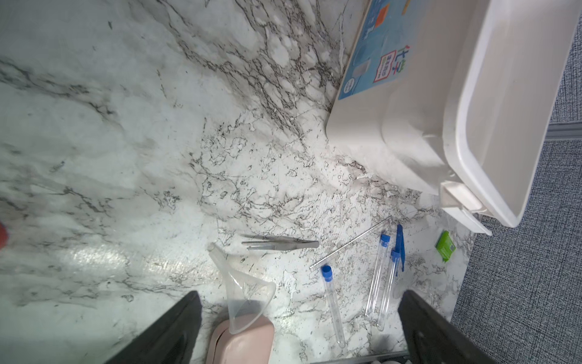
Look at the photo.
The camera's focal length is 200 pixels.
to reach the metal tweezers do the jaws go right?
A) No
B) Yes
A)
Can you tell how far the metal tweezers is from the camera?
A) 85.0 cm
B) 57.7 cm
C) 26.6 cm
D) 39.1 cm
C)
